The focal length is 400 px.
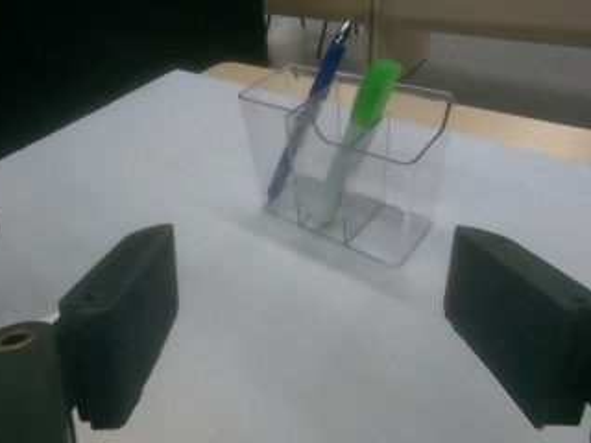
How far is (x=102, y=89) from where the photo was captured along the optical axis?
1.056 meters

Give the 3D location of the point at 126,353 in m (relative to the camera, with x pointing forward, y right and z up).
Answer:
(0.068, -0.029, -0.023)

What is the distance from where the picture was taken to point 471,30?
1536 millimetres

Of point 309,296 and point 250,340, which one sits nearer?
point 250,340

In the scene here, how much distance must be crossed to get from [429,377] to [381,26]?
176.6cm

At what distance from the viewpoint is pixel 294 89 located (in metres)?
0.308

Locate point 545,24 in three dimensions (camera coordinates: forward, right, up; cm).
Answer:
(140.8, 85.4, 67.2)

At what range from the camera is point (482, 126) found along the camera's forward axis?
44.5 cm

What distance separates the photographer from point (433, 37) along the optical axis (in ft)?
7.975

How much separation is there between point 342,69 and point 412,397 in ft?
7.119

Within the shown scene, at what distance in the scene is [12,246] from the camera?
0.332 meters

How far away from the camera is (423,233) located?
0.293 meters

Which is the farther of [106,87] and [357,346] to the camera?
[106,87]

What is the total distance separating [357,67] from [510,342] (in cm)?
227.8

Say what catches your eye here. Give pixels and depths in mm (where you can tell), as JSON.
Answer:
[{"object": "clear plastic holder", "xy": [355, 176]}, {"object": "blue pen", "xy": [303, 120], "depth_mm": 245}, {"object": "green-capped marker", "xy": [355, 130], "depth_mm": 263}]

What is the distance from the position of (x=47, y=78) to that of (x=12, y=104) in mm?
103

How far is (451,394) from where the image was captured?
21.3 centimetres

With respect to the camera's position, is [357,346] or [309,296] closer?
[357,346]
